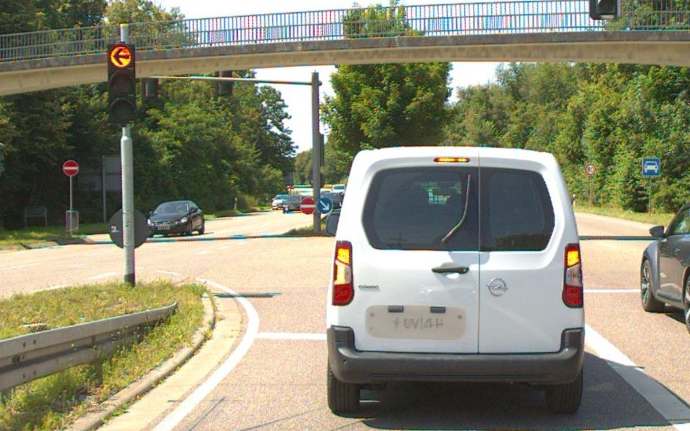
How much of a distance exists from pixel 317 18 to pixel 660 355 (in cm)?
2981

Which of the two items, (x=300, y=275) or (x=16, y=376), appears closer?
(x=16, y=376)

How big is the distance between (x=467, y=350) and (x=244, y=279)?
44.6 feet

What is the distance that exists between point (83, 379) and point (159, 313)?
12.8 feet

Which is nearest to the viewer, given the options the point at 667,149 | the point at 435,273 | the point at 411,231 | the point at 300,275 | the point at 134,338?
the point at 435,273

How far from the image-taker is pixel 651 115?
58.1 m

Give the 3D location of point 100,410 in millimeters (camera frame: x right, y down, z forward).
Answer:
(-1643, 1255, 8125)

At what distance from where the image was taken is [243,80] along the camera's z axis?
145 feet

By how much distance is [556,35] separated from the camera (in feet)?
120

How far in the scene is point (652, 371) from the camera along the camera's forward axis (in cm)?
989

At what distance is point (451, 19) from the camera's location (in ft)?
134

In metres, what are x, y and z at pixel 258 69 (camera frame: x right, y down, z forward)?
(-3.07, -5.00, 42.35)

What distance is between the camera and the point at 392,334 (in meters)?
7.69

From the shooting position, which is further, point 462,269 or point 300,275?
point 300,275

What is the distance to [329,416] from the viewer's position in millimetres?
8114

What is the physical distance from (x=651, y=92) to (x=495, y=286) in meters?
53.7

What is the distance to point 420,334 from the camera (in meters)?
7.78

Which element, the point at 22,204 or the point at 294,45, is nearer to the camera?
the point at 294,45

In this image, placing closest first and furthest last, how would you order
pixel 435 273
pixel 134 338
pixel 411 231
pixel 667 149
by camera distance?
pixel 435 273, pixel 411 231, pixel 134 338, pixel 667 149

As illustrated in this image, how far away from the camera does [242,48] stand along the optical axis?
40.4m

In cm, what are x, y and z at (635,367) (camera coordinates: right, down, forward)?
(257, 128, 1021)

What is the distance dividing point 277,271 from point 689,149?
1498 inches

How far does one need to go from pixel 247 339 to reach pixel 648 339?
13.8 feet
